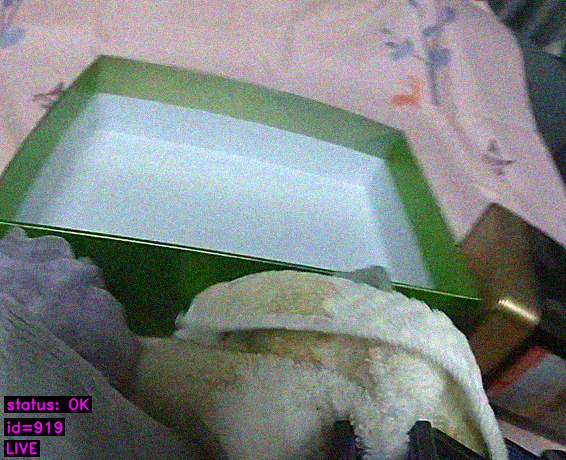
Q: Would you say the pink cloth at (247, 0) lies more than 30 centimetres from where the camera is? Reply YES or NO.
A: YES
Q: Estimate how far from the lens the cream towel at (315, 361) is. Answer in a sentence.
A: From the viewpoint of this photo, the cream towel at (315, 361) is 11.8 centimetres away.
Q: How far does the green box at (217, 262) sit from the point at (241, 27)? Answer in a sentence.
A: The vector from the point at (241, 27) to the green box at (217, 262) has a length of 43.0 centimetres.
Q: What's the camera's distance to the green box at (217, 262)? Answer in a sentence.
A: The distance between the lens and the green box at (217, 262) is 19.1 centimetres.
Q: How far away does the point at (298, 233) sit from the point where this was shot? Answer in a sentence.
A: The range from the camera to the point at (298, 233) is 32.9 centimetres.
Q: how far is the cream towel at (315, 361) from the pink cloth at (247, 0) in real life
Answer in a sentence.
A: In the real scene, the pink cloth at (247, 0) and the cream towel at (315, 361) are separated by 52.2 centimetres, point to point.
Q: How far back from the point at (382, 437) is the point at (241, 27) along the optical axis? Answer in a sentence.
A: With the point at (382, 437) set to zero depth, the point at (241, 27) sits at 41.7 centimetres.
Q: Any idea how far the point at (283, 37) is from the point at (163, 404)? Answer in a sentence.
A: The direct distance between the point at (283, 37) and the point at (163, 404) works out to 51.5 centimetres.
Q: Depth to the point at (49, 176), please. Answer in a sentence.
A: The point at (49, 176) appears at a camera distance of 25.8 centimetres.
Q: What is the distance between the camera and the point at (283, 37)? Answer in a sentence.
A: From the lens, the point at (283, 37) is about 54.3 centimetres away.
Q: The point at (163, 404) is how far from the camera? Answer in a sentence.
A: The photo places the point at (163, 404) at a depth of 13.6 centimetres.
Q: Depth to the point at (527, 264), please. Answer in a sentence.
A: The point at (527, 264) lies at roughly 23.7 centimetres from the camera.
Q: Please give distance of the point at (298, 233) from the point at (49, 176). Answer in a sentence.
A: The segment joining the point at (298, 233) and the point at (49, 176) has a length of 18.7 centimetres.
